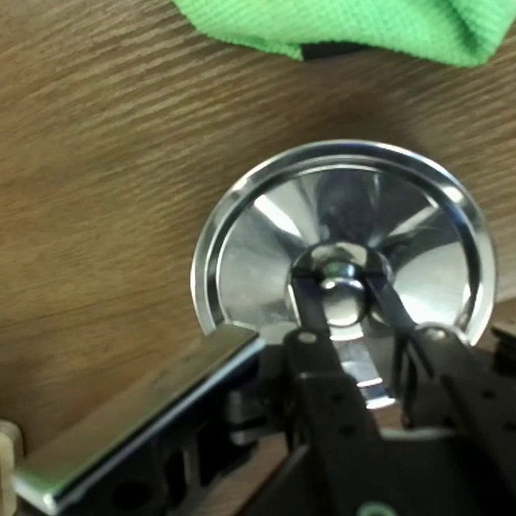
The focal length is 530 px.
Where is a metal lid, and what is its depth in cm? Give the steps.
Pixel: (348, 199)
Edge pixels: (204, 228), (494, 262)
Size in pixels = √((494 − 204)² + (262 − 228)²) = 292 px
Physical size ≈ 9.8 cm
Distance = focal length × physical size / size in pixels = 530 × 9.8 / 292 = 17.8 cm
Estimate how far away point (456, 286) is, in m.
0.180
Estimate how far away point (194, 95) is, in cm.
17.4
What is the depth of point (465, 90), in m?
0.168
